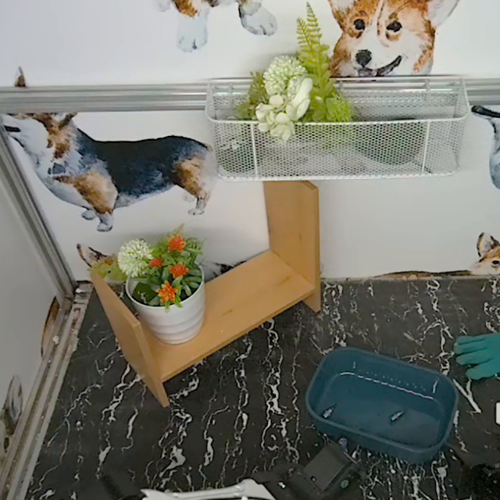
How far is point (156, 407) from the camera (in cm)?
105.1
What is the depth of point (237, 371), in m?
1.098
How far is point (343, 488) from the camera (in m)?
0.727
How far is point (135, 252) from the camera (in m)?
0.959
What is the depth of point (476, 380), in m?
1.072
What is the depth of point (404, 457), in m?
0.977
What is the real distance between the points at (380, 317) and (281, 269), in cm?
22.2
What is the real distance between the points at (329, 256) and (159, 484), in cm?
56.8
